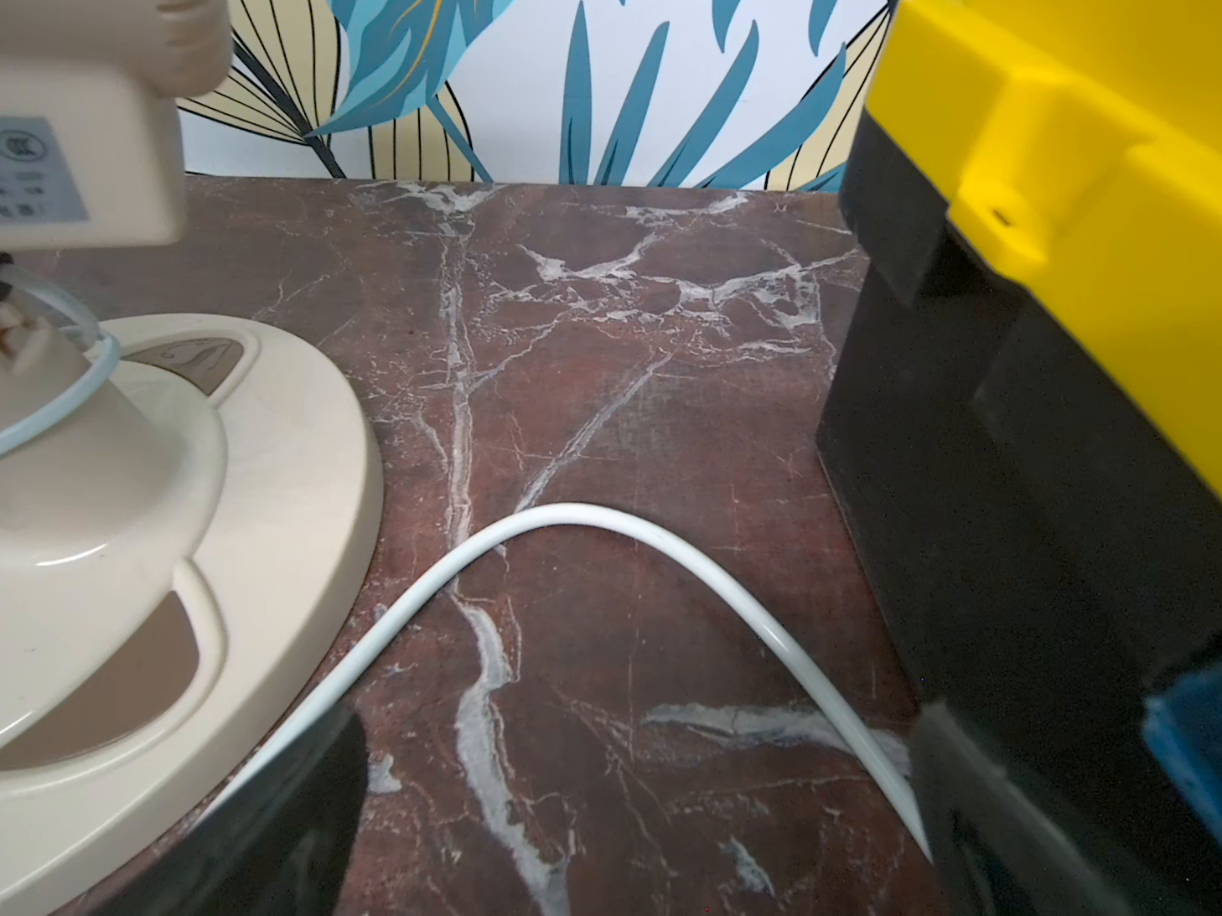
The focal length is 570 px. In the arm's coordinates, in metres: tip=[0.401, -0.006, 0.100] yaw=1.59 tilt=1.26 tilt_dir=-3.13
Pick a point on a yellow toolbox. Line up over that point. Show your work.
Yellow toolbox: at (1154, 309)
Going straight down, the gripper lands at: (630, 849)
Offset right in the image ≈ 0.072 m
Offset up in the image ≈ 0.035 m
Image right, in the arm's axes = (cos(yaw), sin(yaw)) = (cos(1.59), sin(1.59)) = (-0.019, 1.000)
Image up, in the arm's axes = (-sin(yaw), cos(yaw)) = (-1.000, -0.019)
Move = offset right * image right + offset up * image up = 0.072 * (-0.019, 1.000) + 0.035 * (-1.000, -0.019) = (-0.036, 0.071) m
Goal = tip + move = (0.401, -0.006) + (-0.036, 0.071) = (0.365, 0.065) m
Length of the move = sqrt((-0.036)^2 + 0.071^2) = 0.080 m
Lined up already (within 0.02 m)? 0.080 >= 0.02, so no
